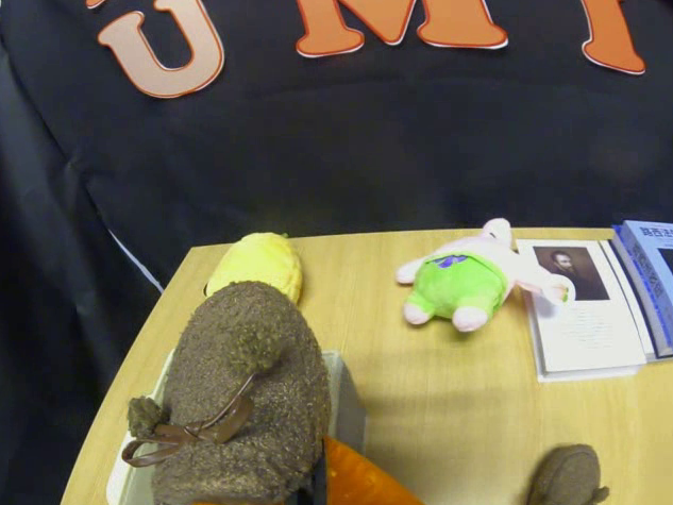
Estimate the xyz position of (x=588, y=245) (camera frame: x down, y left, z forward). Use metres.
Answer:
(-0.032, -0.445, 0.500)

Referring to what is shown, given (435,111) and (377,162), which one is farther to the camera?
(377,162)

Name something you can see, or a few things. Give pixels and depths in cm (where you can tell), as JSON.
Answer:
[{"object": "storage box", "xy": [346, 403]}, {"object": "counter", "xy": [468, 408], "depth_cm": 36.9}, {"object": "brown fuzzy shoe", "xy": [239, 398]}]

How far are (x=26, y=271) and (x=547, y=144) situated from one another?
47.84 inches

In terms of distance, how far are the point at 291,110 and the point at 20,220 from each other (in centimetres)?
74.5

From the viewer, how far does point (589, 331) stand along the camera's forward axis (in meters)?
0.371

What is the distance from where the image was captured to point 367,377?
1.436ft

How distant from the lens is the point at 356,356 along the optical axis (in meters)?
0.467

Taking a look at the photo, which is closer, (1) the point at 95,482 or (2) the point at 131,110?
(1) the point at 95,482

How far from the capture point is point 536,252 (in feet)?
1.681

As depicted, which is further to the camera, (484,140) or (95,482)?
(484,140)

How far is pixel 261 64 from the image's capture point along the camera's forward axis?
1.845 feet

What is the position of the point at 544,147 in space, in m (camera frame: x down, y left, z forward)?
(-0.244, -0.401, 0.558)

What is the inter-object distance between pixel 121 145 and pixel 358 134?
1.914 feet

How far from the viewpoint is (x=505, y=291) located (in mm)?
404

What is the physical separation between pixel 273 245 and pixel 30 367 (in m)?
0.732

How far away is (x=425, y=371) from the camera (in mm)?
425

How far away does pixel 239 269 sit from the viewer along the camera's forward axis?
19.64 inches
